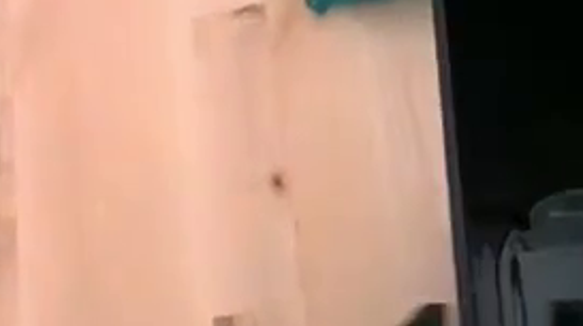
In this photo, does the point at column 67, row 316 lie less than 500 millimetres from the point the shot was taken from? Return a boolean. -> true
Is the point at column 71, row 128 in excess of 600 millimetres from the lens? Return a boolean. -> false
The point at column 35, row 194 closer than 740 millimetres to the lens? Return a boolean. -> true
Where along the depth axis is the point at column 7, row 39, counting from the camera? Reply in plain English. -> Around 401 millimetres.
How far does the point at column 261, row 62 lie from the point of view of this shot? Reply in plain English. -> Somewhere near 362 millimetres.
